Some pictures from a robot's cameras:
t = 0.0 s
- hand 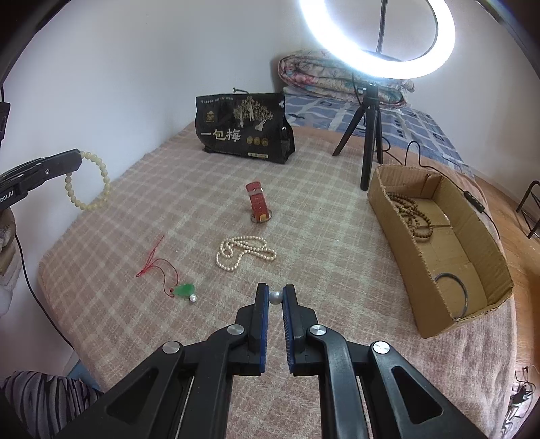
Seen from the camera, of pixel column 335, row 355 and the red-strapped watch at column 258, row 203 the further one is the red-strapped watch at column 258, row 203.
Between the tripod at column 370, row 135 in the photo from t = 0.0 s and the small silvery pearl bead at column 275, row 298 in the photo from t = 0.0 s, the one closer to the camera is the small silvery pearl bead.
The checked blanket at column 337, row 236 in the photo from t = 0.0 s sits 0.282 m from the camera.
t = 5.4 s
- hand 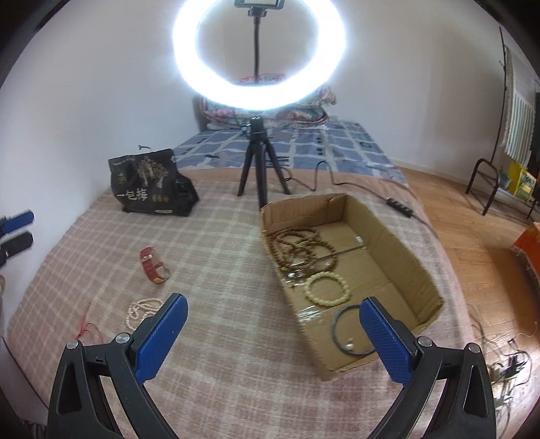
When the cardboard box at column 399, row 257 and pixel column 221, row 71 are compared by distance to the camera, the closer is the cardboard box at column 399, row 257.
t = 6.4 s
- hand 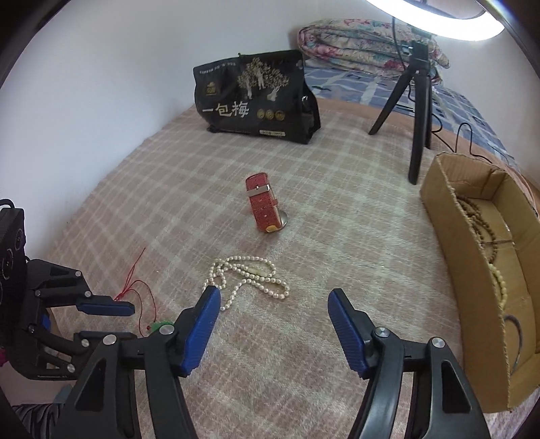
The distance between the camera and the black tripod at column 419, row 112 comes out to 0.185 m.
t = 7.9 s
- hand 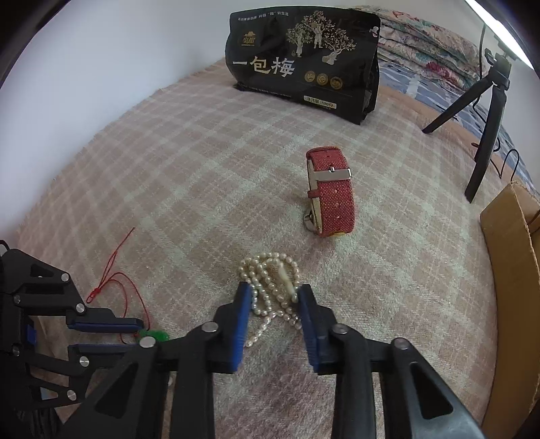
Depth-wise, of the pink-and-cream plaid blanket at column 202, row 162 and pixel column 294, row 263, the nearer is pixel column 294, row 263.
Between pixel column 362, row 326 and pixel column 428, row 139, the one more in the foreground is pixel column 362, row 326.
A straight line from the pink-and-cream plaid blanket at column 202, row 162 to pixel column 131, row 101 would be 0.351 m long.
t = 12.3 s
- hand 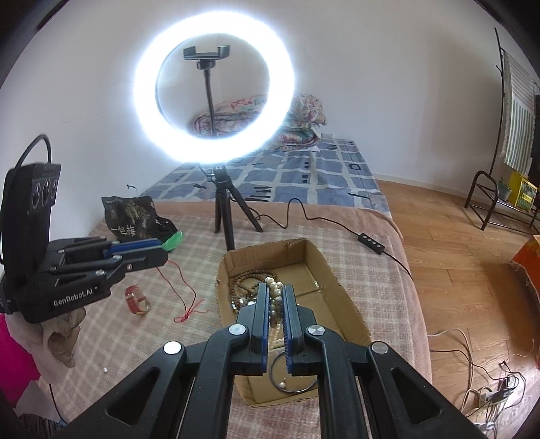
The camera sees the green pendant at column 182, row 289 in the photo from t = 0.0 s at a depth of 0.241 m.
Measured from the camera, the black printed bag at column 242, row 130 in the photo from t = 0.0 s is 0.415 m away.
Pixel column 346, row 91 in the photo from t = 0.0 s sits 0.885 m from the camera.
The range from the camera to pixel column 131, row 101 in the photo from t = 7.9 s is 0.312 m.
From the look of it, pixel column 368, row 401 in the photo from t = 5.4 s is 0.158 m from the camera.
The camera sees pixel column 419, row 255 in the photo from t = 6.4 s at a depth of 0.167 m.
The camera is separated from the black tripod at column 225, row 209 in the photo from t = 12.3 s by 0.401 m.
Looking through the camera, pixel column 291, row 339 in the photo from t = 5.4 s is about 0.230 m away.
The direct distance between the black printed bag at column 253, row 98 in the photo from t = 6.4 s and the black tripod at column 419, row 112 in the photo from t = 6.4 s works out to 0.255 m.
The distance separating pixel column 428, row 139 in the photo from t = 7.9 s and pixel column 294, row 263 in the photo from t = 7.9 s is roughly 0.269 m.
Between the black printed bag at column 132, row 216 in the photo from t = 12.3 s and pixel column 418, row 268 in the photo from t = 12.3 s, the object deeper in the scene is pixel column 418, row 268 in the photo from t = 12.3 s.
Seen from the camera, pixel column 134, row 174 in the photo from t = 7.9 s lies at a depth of 0.193 m.
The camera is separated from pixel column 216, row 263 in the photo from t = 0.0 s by 0.265 m.
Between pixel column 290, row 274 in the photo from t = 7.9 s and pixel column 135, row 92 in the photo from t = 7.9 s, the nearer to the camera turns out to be pixel column 290, row 274 in the photo from t = 7.9 s.
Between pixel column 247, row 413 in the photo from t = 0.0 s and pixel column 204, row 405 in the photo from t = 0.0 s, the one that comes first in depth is pixel column 204, row 405 in the photo from t = 0.0 s.
